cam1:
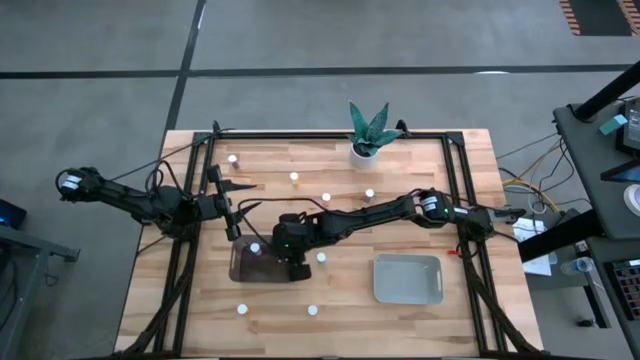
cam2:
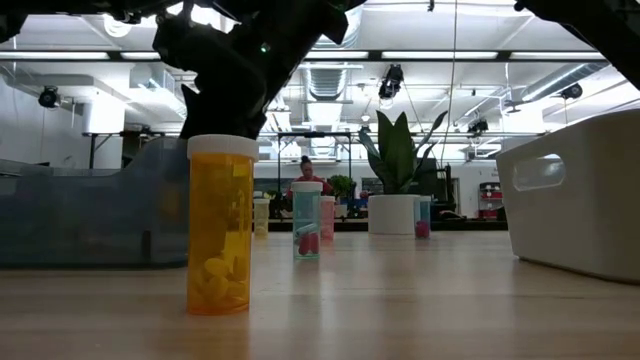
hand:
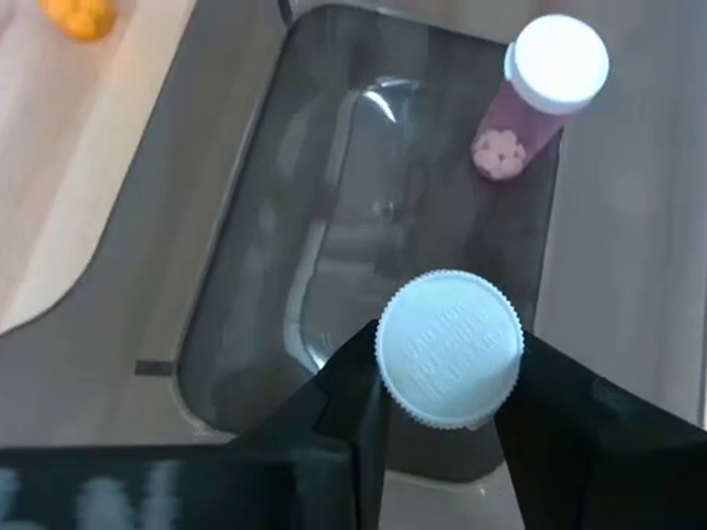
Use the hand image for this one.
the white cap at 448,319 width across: 26 mm
